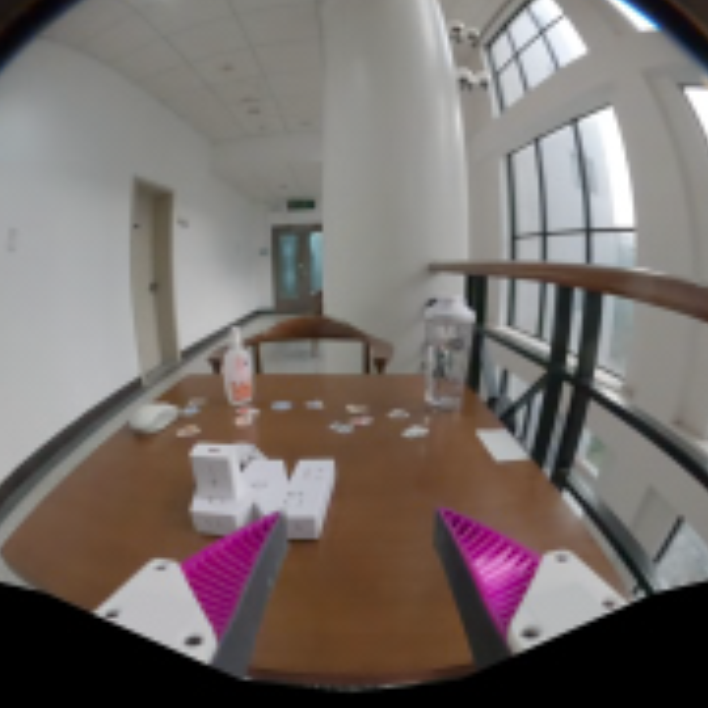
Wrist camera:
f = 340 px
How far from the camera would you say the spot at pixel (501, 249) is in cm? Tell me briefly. 597.7 cm from the camera.
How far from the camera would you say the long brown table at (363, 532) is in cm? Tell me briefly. 31.4 cm from the camera.
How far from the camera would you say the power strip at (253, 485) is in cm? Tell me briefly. 33.6 cm from the camera.
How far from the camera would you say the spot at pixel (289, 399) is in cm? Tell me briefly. 67.5 cm from the camera.
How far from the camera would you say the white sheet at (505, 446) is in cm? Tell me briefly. 48.2 cm from the camera.
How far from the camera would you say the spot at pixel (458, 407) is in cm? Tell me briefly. 60.7 cm from the camera.
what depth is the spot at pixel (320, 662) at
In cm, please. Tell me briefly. Maybe 16.7 cm.
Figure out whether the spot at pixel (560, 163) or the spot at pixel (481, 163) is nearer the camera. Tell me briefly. The spot at pixel (560, 163), it seems.
